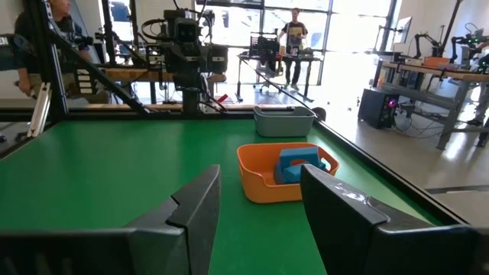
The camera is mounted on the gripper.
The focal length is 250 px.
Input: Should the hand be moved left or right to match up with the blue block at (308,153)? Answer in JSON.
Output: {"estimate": "right"}
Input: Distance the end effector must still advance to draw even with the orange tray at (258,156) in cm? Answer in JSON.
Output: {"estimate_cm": 30.4}
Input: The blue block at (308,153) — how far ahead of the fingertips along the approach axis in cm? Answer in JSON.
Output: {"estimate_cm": 25.6}
